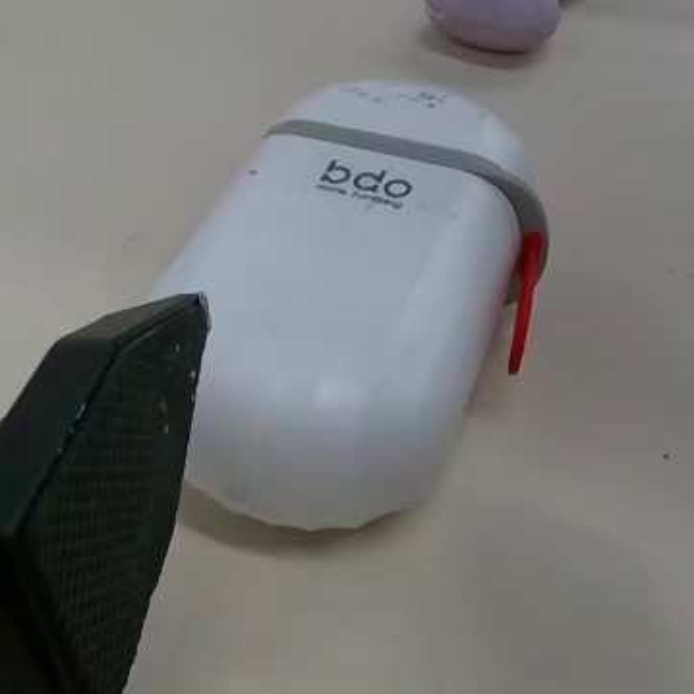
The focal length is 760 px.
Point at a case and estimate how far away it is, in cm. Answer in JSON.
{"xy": [354, 310], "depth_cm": 13.0}
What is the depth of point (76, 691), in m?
0.065
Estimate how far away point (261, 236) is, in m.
0.142
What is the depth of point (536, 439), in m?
0.153
